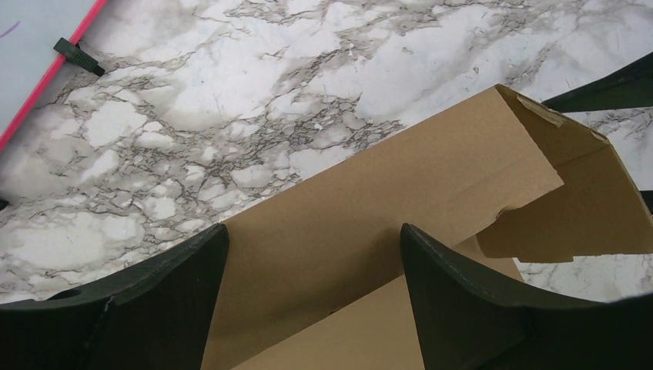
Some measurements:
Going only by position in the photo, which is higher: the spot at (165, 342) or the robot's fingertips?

the robot's fingertips

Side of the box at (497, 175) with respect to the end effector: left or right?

right

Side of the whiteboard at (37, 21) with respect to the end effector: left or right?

left

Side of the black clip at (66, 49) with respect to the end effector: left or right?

left

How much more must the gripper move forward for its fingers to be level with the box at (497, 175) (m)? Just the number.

0.024

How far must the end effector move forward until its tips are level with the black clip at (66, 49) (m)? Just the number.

0.204

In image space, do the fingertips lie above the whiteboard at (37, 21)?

no

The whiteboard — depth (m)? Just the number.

0.282

